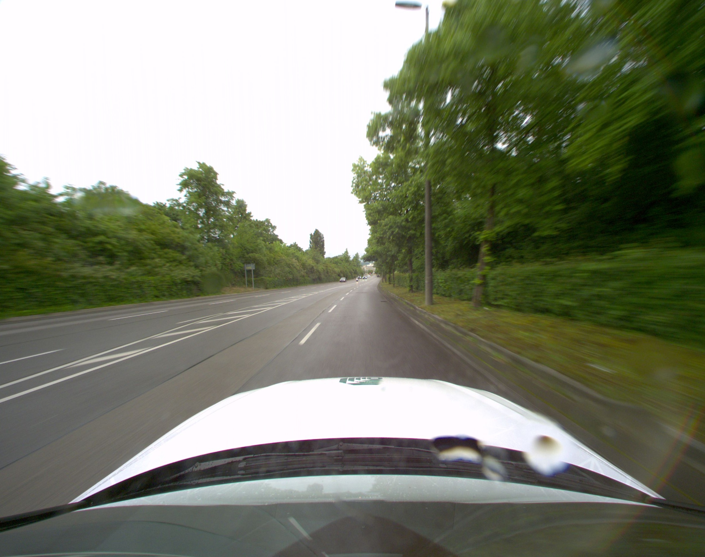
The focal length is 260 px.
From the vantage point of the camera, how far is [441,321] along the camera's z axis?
7427mm

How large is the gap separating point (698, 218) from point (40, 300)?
73.6ft

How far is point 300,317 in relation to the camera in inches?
418

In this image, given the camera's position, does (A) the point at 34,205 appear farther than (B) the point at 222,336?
Yes

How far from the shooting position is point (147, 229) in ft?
62.5

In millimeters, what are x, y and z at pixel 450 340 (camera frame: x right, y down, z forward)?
(2020, 1363, 5700)

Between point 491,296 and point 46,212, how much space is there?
63.3 ft

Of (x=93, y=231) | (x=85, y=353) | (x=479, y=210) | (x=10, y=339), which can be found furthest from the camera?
(x=93, y=231)

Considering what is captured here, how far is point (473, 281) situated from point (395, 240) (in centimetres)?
755

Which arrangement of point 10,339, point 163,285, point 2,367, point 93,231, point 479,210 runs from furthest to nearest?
point 163,285, point 93,231, point 479,210, point 10,339, point 2,367

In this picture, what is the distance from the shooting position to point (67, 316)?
1072 cm

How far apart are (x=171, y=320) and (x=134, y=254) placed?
37.3ft

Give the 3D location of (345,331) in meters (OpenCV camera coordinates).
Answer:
(-0.35, 1.54, 7.49)

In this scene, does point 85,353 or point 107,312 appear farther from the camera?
point 107,312

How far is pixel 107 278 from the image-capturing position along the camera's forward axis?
14.0 m

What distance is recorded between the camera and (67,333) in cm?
744

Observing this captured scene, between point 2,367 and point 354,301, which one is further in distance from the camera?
point 354,301

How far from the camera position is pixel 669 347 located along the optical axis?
3.28 metres

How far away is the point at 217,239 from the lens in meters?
28.4

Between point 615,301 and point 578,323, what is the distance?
840mm

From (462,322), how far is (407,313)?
378 cm

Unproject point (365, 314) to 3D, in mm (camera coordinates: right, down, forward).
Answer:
(317, 1552, 10954)

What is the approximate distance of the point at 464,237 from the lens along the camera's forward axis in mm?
16376
